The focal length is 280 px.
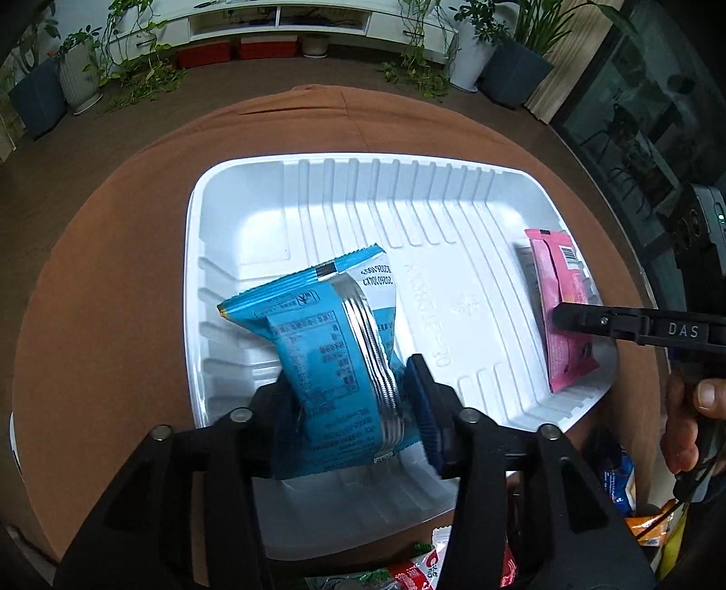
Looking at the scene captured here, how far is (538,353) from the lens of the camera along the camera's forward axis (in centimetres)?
20.1

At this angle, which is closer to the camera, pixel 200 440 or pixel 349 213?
pixel 200 440

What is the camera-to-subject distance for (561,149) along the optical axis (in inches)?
70.52

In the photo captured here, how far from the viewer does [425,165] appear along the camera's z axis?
0.667ft

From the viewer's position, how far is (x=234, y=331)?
150mm

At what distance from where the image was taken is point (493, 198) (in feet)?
0.802

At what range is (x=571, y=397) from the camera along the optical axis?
0.168 meters

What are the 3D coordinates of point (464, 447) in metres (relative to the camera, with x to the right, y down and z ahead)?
(0.031, 0.044, 0.067)

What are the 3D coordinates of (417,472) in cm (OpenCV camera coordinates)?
(3.7, 10.9, 14.1)

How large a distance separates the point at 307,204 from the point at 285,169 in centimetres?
3.3

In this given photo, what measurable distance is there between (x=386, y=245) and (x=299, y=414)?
0.468 feet

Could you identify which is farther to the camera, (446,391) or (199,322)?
(199,322)

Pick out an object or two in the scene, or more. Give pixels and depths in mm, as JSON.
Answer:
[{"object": "blue snack packet", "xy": [327, 345], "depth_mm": 105}, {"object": "pink packet", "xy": [558, 274], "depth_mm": 203}, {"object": "white foam tray", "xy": [363, 160], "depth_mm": 189}]

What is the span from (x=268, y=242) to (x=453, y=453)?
0.171m

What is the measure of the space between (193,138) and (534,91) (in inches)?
118.46

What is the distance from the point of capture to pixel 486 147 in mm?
337

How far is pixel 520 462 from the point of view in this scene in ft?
0.198

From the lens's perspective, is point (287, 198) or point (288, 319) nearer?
point (288, 319)
